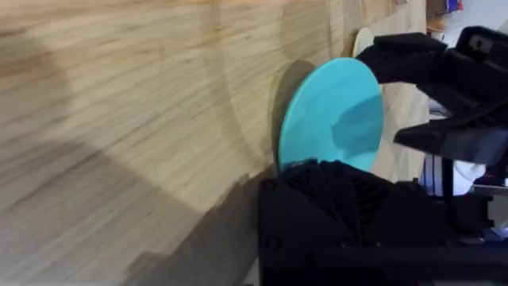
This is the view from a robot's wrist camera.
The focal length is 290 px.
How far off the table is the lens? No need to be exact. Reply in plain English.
The lens's height over the table is 10 cm.

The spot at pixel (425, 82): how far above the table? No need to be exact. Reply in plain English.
The spot at pixel (425, 82) is 7 cm above the table.

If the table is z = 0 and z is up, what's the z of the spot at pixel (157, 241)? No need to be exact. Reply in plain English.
Measured up from the table, the spot at pixel (157, 241) is at 0 cm.

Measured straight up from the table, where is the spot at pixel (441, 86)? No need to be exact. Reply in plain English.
The spot at pixel (441, 86) is 8 cm above the table.

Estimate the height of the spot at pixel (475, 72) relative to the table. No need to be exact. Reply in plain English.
The spot at pixel (475, 72) is 11 cm above the table.

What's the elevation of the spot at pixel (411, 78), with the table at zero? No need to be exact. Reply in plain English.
Measured up from the table, the spot at pixel (411, 78) is at 6 cm.

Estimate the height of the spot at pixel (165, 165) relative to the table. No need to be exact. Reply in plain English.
The spot at pixel (165, 165) is 0 cm above the table.

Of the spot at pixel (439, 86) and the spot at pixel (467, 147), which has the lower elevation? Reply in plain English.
Of the spot at pixel (439, 86) and the spot at pixel (467, 147), the spot at pixel (439, 86) is lower.

